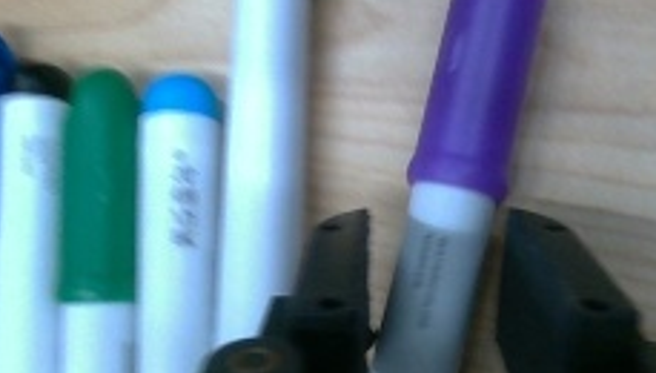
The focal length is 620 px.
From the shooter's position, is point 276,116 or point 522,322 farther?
point 276,116

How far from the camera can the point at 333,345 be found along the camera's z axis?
0.235ft

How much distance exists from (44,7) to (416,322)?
0.389ft

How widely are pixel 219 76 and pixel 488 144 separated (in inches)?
2.54

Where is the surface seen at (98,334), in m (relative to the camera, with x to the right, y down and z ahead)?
(-0.042, 0.028, 0.117)

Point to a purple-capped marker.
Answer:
[476, 67]

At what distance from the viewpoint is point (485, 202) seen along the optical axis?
90 mm

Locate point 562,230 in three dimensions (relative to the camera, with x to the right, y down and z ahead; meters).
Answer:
(0.033, 0.006, 0.084)

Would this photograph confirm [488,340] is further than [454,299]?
Yes

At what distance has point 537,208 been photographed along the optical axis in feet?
0.36

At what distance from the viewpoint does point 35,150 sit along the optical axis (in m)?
0.13

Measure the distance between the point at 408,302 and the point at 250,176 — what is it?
41mm

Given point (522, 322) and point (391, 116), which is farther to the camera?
point (391, 116)

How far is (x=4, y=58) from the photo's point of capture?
0.467 ft

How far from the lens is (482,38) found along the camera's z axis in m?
0.10

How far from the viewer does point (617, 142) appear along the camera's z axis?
0.11 m

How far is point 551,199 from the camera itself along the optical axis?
11.0 centimetres

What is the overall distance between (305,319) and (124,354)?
0.06 metres
